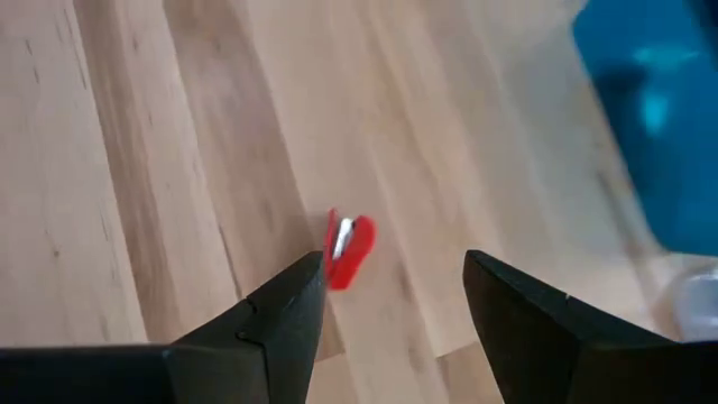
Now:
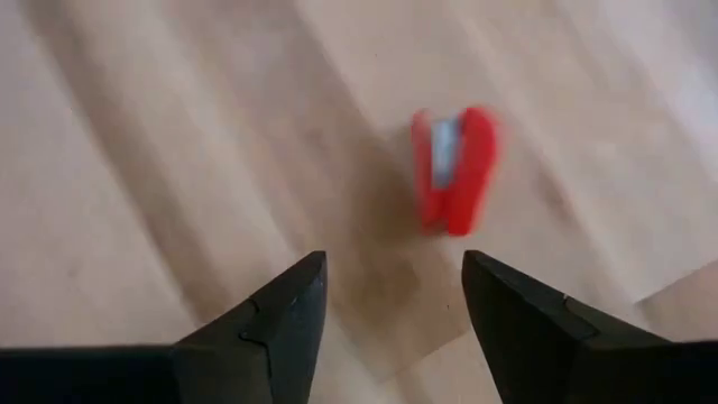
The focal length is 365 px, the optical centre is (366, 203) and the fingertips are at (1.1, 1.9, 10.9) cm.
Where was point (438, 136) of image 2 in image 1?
[342, 227]
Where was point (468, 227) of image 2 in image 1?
[346, 285]
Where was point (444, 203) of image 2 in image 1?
[334, 270]
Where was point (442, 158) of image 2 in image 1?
[340, 241]
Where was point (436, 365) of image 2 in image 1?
[320, 374]
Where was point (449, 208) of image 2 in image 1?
[336, 273]
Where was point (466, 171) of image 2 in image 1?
[350, 252]
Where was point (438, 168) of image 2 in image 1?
[337, 247]
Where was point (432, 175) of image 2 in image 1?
[334, 250]
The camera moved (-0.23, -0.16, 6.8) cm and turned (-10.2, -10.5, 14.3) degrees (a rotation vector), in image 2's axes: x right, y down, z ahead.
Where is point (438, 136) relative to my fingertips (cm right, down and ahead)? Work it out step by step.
Same point in image 1: (342, 227)
Lens distortion: small
Without the rotation = (342, 227) rotated by (10.2, 10.5, -14.3) degrees = (407, 159)
Disparity in x = 407 - 438 = -31 px
Pixels from centre = 407 - 366 = 41 px
Depth = (focal length * move right - pixels from centre * move ahead) / disparity = (365 * (-0.23) - 41 * 6.8) / (-31) = (-83.95 - 278.8) / (-31) = -362.75 / (-31) = 11.7 cm
Right of the camera = (x - centre x) * depth / focal length = (438 - 366) * 11.7 / 365 = 2.3 cm
Down from the camera = (y - centre y) * depth / focal length = (136 - 203) * 11.7 / 365 = -2.1 cm
Offset = (right, down, depth) - fingertips = (2.3, -2.1, 11.7) - (1.1, 1.9, 10.9) = (1.2, -4.0, 0.8) cm
Would closing now pinch that exact spot? no
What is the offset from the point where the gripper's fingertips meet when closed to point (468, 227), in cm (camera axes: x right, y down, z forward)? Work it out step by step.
Same point in image 1: (346, 285)
Lens distortion: small
Without the rotation = (346, 285) rotated by (10.2, 10.5, -14.3) degrees = (425, 214)
Disparity in x = 425 - 468 = -43 px
Pixels from centre = 425 - 366 = 59 px
Depth = (focal length * move right - pixels from centre * move ahead) / disparity = (365 * (-0.23) - 59 * 6.8) / (-43) = (-83.95 - 401.2) / (-43) = -485.15 / (-43) = 11.3 cm
Right of the camera = (x - centre x) * depth / focal length = (468 - 366) * 11.3 / 365 = 3.2 cm
Down from the camera = (y - centre y) * depth / focal length = (227 - 203) * 11.3 / 365 = 0.7 cm
Offset = (right, down, depth) - fingertips = (3.2, 0.7, 11.3) - (1.1, 1.9, 10.9) = (2.1, -1.2, 0.4) cm
Would closing now pinch that exact spot? maybe
